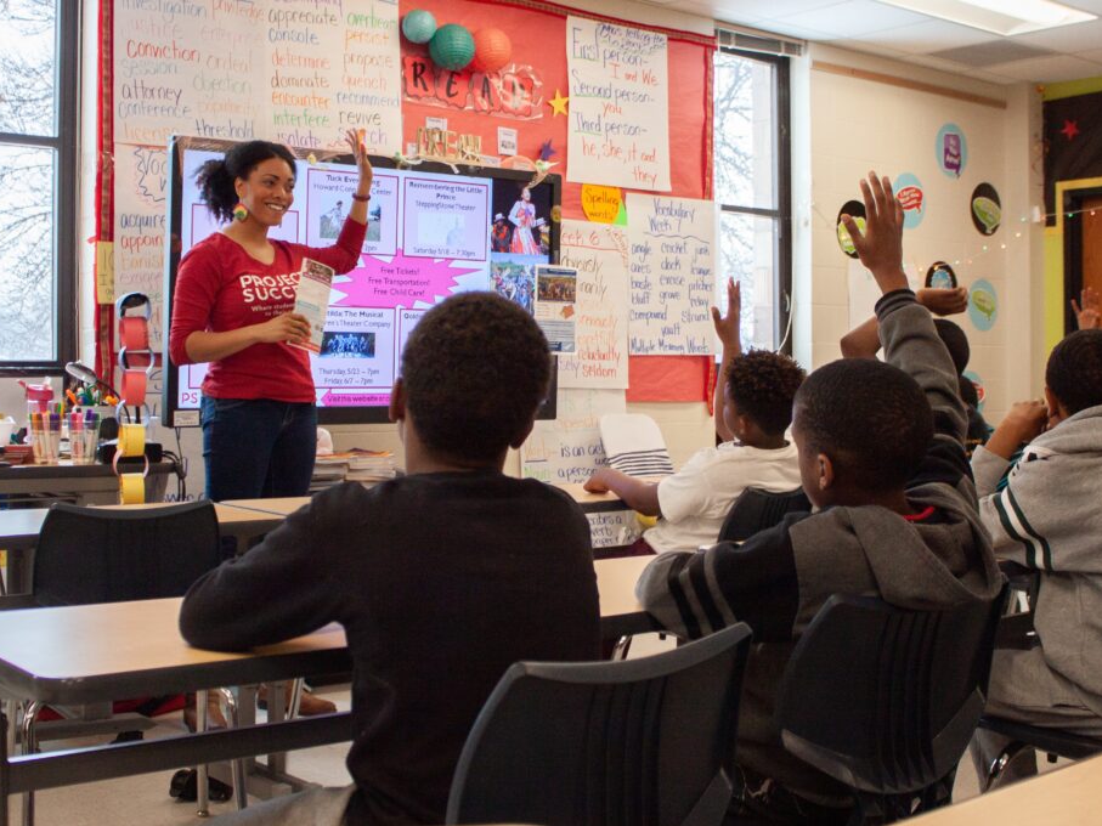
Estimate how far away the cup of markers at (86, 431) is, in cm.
391.8
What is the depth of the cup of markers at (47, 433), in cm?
381.2
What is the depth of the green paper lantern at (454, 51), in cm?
520.3
